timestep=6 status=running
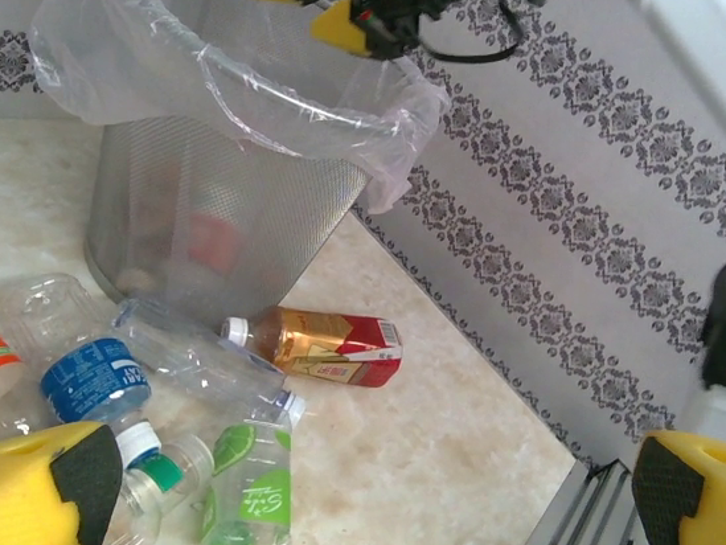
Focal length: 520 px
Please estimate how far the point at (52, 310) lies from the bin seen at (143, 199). Around 111 millimeters.
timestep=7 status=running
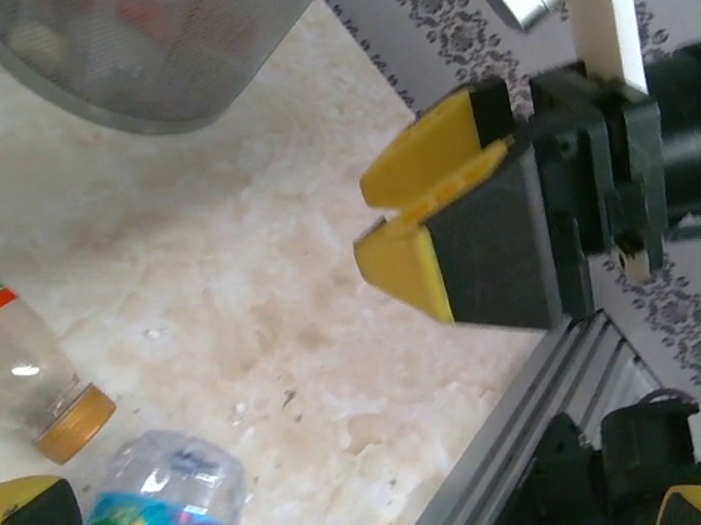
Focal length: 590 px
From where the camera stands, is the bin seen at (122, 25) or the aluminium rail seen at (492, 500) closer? The bin.
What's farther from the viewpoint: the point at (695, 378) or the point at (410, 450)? The point at (695, 378).
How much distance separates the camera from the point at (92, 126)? Around 425 millimeters.
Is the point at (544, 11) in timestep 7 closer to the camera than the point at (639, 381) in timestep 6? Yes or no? Yes.
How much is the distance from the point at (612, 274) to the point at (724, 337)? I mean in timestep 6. Around 412 millimeters.
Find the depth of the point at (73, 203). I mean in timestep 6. Around 549 millimeters.
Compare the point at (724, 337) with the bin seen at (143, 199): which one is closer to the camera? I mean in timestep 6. The point at (724, 337).
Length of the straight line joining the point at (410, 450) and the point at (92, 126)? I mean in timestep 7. Around 333 millimeters.
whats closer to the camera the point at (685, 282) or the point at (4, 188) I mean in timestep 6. The point at (4, 188).
